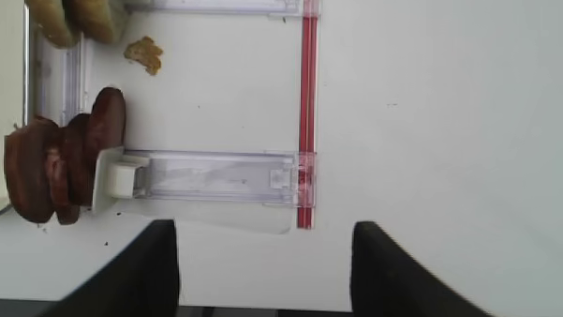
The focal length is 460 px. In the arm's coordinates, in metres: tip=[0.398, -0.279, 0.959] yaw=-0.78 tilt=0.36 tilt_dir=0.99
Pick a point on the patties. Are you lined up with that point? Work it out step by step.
Patties: at (62, 165)
Spot straight below the gripper: (284, 171)
Offset right in the picture ≈ -0.126 m
Offset up in the picture ≈ 0.008 m
Picture right, in the arm's axes = (cos(yaw), sin(yaw)) = (cos(-0.78), sin(-0.78)) = (0.711, -0.703)
Picture up, in the arm's axes = (-sin(yaw), cos(yaw)) = (0.703, 0.711)
Move = offset right × picture right + offset up × picture up = -0.126 × (0.711, -0.703) + 0.008 × (0.703, 0.711) = (-0.084, 0.094) m
Goal = tip + move = (0.398, -0.279) + (-0.084, 0.094) = (0.314, -0.185) m
Distance to move = √((-0.084)² + 0.094²) = 0.126 m
Lined up (within 0.02 m)? 0.126 ≥ 0.02, so no
